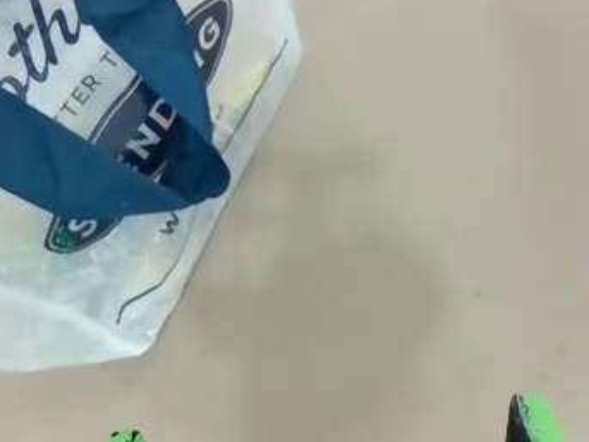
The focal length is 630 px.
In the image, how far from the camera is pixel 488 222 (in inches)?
16.34

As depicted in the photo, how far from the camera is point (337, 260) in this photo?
41.9cm

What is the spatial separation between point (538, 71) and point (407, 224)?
0.487ft

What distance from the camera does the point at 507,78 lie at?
1.383 feet

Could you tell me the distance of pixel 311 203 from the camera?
1.385 feet

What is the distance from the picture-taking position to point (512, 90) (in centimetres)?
42.1

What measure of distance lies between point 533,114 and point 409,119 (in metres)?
0.090

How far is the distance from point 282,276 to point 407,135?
0.422 feet

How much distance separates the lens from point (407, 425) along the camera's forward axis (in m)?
0.409

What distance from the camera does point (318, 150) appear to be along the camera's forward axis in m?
0.423

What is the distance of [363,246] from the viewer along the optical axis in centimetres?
41.9

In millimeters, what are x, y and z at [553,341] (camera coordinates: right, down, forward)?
(182, 81, 407)

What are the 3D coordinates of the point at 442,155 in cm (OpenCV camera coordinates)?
(10.1, -4.5, 42.0)

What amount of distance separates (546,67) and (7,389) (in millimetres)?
462
